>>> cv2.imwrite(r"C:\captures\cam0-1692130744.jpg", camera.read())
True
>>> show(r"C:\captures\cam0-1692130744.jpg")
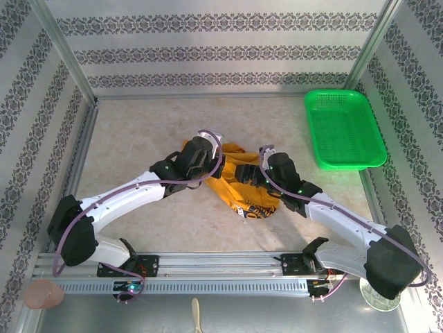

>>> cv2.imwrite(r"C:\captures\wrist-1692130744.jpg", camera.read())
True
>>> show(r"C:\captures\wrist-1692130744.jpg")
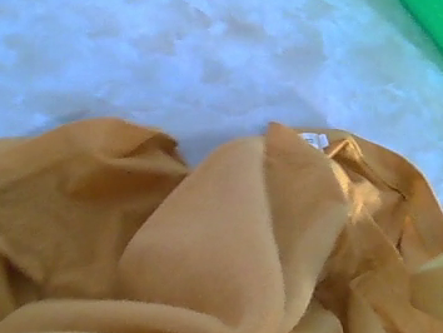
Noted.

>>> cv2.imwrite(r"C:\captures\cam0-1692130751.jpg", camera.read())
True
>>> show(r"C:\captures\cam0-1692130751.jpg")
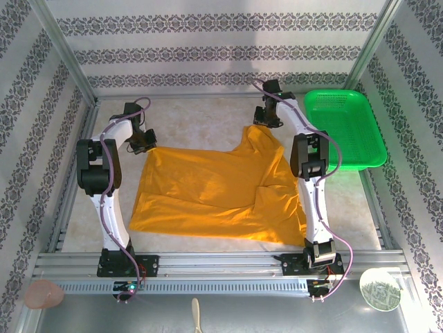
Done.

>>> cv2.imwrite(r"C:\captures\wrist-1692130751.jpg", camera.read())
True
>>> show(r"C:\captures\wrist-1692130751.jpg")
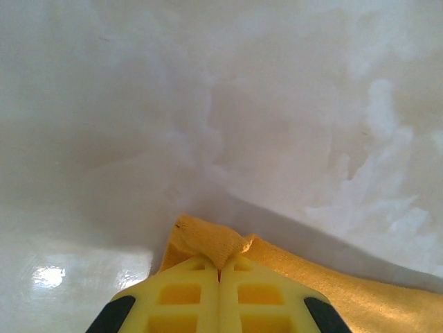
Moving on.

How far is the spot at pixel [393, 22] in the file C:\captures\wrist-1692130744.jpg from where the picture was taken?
Close to 18.4 inches.
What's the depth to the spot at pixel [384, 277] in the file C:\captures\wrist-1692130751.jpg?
Approximately 5.4 inches.
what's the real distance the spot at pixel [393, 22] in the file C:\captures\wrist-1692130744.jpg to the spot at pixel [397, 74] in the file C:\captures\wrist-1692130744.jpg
roughly 2.6 inches
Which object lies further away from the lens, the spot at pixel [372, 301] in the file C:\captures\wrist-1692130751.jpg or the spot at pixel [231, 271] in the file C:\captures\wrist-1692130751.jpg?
The spot at pixel [372, 301] in the file C:\captures\wrist-1692130751.jpg is the more distant one.
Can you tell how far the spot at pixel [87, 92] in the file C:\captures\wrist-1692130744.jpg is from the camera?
13.7 inches or so.
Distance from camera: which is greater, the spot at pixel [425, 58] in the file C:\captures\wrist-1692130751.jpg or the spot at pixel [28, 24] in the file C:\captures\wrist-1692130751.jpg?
The spot at pixel [425, 58] in the file C:\captures\wrist-1692130751.jpg is the farther one.
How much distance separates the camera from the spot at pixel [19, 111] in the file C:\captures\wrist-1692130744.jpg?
It's about 13.0 inches away.
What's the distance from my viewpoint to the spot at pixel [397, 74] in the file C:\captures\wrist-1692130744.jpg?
I'd estimate 17.1 inches.
